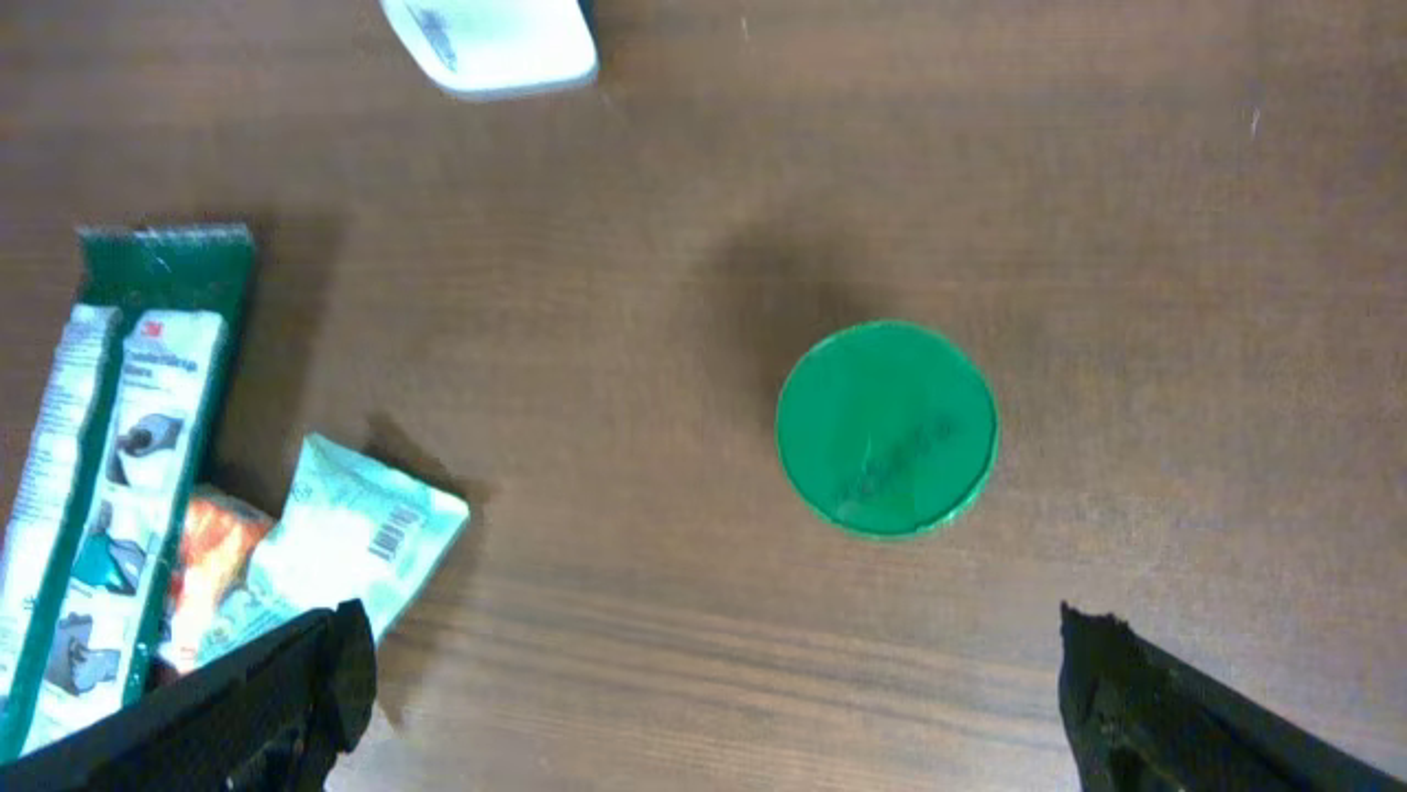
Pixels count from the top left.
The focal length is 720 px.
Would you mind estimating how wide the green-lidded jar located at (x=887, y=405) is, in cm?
Around 6.4 cm

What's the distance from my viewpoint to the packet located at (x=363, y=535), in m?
Around 0.308 m

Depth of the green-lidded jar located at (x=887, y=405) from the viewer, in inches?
Around 8.4 in

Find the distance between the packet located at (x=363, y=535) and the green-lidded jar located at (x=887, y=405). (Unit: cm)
Around 23.0 cm

